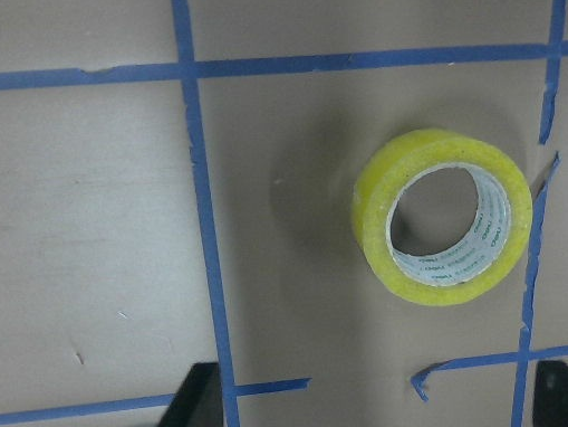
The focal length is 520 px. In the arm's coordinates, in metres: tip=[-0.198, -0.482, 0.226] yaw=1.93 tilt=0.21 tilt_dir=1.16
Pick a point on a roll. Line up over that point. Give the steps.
Roll: at (450, 276)
Going straight down, the gripper lands at: (315, 198)
Offset right in the image ≈ 0.086 m
Offset up in the image ≈ -0.049 m
Image right, in the arm's axes = (cos(yaw), sin(yaw)) = (cos(1.93), sin(1.93)) = (-0.352, 0.936)
Image up, in the arm's axes = (-sin(yaw), cos(yaw)) = (-0.936, -0.352)
Move = offset right × image right + offset up × image up = 0.086 × (-0.352, 0.936) + (-0.049) × (-0.936, -0.352) = (0.016, 0.098) m
Target = tip + move = (-0.198, -0.482) + (0.016, 0.098) = (-0.182, -0.384) m
Length of the move = √(0.016² + 0.098²) = 0.099 m
Lined up before moving (within 0.02 m)? 0.099 ≥ 0.02, so no
